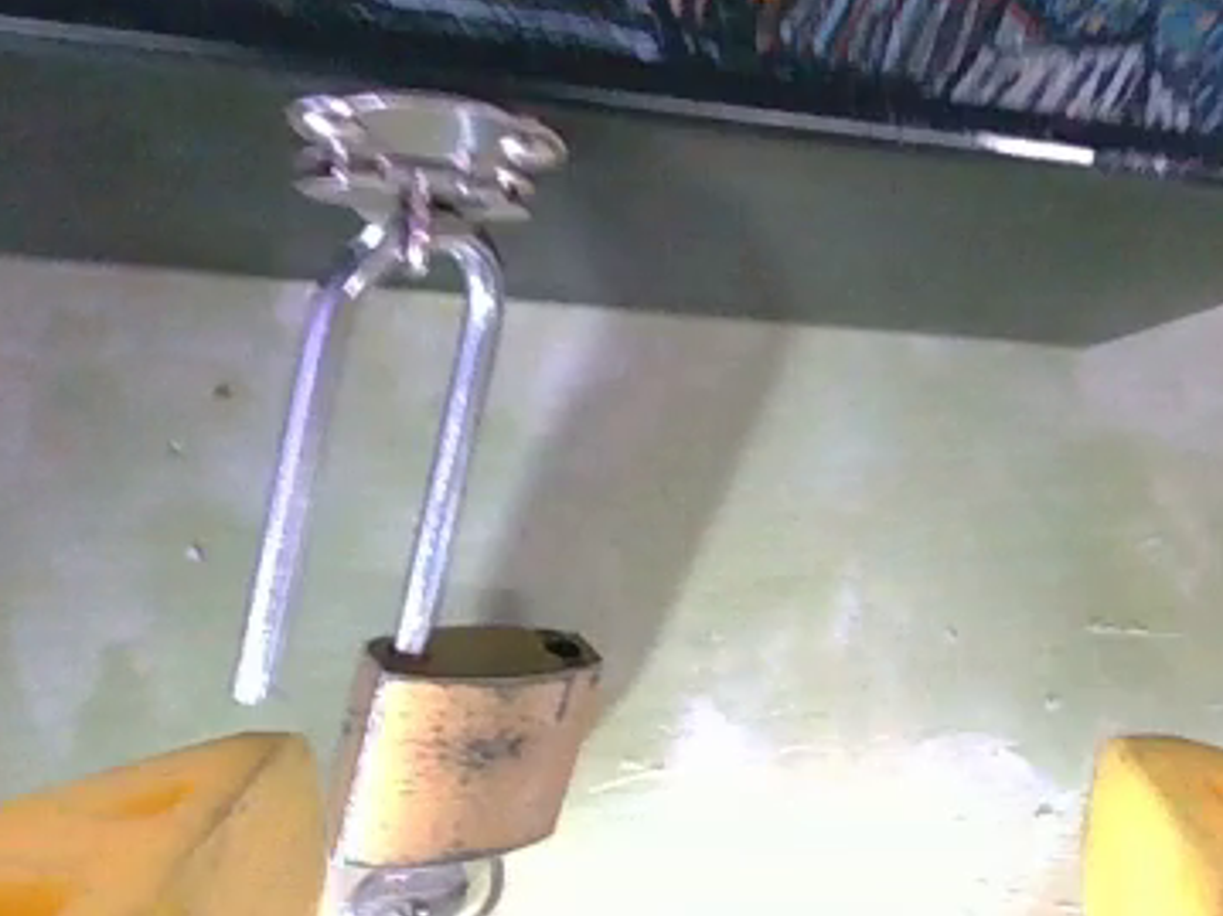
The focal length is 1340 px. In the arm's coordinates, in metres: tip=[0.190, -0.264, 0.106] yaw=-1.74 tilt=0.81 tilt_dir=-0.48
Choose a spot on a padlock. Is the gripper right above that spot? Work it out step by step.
Padlock: pixel (465, 740)
Where the gripper would land: (523, 690)
Offset right in the image ≈ -0.006 m
Offset up in the image ≈ -0.005 m
Image right, in the arm's axes = (cos(yaw), sin(yaw)) = (cos(-1.74), sin(-1.74)) = (-0.168, -0.986)
Image up, in the arm's axes = (-sin(yaw), cos(yaw)) = (0.986, -0.168)
Move = offset right × image right + offset up × image up = -0.006 × (-0.168, -0.986) + (-0.005) × (0.986, -0.168) = (-0.004, 0.007) m
Goal = tip + move = (0.190, -0.264) + (-0.004, 0.007) = (0.186, -0.257) m
Distance to move = √((-0.004)² + 0.007²) = 0.008 m
Lined up (within 0.02 m)? 0.008 < 0.02, so yes
